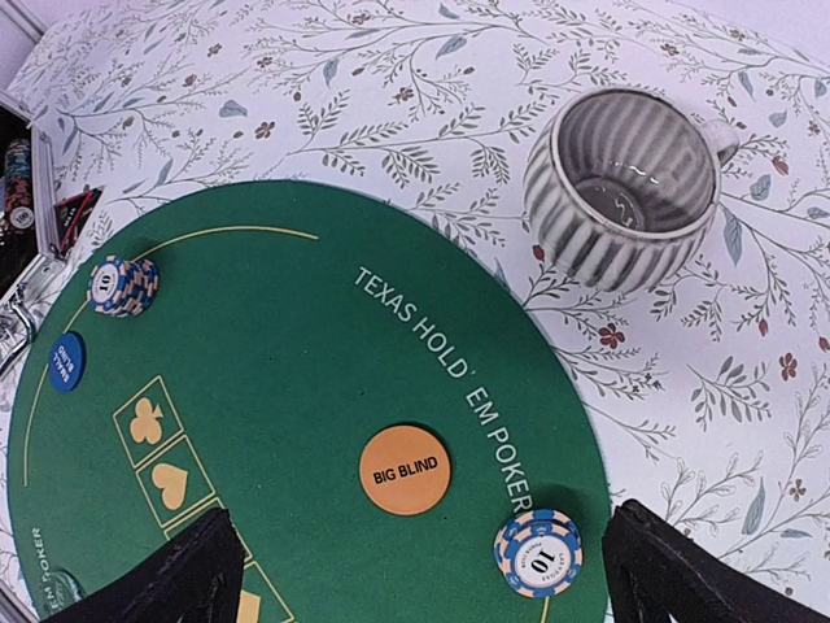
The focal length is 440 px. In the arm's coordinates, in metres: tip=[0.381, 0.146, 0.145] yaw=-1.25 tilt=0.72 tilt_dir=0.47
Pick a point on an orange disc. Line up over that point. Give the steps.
Orange disc: at (405, 461)
Going straight down, the gripper lands at: (457, 475)
Gap right in the image ≈ -0.027 m
Gap up in the image ≈ 0.009 m
Image right, in the arm's axes = (cos(yaw), sin(yaw)) = (cos(-1.25), sin(-1.25)) = (0.315, -0.949)
Image up, in the arm's axes = (-sin(yaw), cos(yaw)) = (0.949, 0.315)
Move = gap right × image right + gap up × image up = -0.027 × (0.315, -0.949) + 0.009 × (0.949, 0.315) = (0.000, 0.028) m
Goal = tip + move = (0.381, 0.146) + (0.000, 0.028) = (0.381, 0.174) m
Length of the move = √(0.000² + 0.028²) = 0.028 m
Lined up before the move (within 0.02 m)? 0.028 ≥ 0.02, so no
